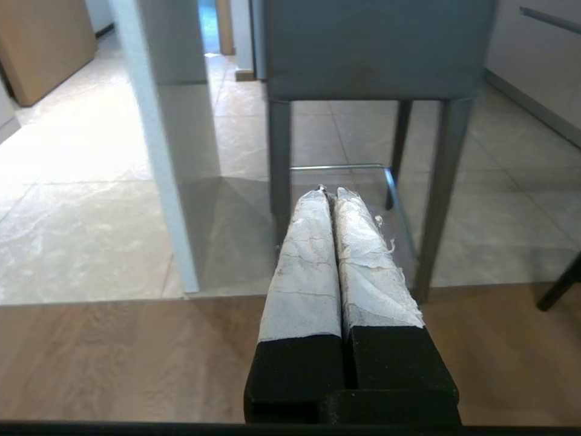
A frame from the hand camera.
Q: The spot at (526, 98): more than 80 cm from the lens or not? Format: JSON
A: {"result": true}
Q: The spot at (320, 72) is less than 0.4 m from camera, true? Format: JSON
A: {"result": false}
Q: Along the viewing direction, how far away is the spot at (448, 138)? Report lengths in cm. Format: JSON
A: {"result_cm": 73.9}
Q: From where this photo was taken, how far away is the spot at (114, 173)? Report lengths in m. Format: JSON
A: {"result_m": 1.526}
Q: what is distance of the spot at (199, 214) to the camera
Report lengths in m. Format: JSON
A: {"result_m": 1.060}
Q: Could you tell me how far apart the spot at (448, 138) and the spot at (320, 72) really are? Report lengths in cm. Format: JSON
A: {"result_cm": 27.9}
